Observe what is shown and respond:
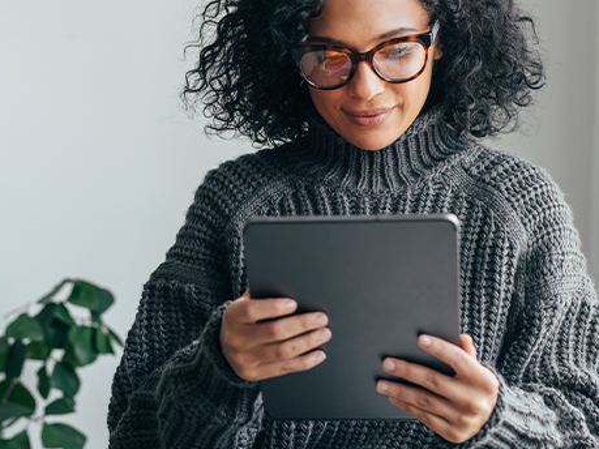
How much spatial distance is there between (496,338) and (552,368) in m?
0.06

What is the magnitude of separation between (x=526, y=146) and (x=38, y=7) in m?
1.12

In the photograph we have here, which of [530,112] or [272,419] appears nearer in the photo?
[272,419]

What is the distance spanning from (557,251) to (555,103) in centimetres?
108

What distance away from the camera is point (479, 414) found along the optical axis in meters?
0.82

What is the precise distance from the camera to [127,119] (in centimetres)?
194

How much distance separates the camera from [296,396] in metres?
0.87

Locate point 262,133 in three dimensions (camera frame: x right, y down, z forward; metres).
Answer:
(-0.05, -0.12, 1.15)

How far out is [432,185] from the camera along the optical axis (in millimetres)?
1047

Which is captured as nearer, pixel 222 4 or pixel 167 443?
pixel 167 443

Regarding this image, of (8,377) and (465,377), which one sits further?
(8,377)

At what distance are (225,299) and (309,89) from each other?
0.91 ft

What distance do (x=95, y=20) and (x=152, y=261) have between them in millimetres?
556

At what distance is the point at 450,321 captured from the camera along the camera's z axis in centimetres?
80

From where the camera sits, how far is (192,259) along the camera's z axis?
106cm

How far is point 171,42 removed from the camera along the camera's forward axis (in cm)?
196

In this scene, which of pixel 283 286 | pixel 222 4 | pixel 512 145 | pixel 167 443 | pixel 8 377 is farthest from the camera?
pixel 512 145

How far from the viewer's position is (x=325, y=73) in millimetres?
971

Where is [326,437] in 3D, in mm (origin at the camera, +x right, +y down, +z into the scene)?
(29, 237, 989)

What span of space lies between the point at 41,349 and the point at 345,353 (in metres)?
1.06

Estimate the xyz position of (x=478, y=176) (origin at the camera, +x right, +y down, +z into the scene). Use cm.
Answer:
(20, -6, 105)

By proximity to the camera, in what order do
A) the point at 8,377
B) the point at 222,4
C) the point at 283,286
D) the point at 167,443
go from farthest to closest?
1. the point at 8,377
2. the point at 222,4
3. the point at 167,443
4. the point at 283,286

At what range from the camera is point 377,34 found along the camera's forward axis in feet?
3.17
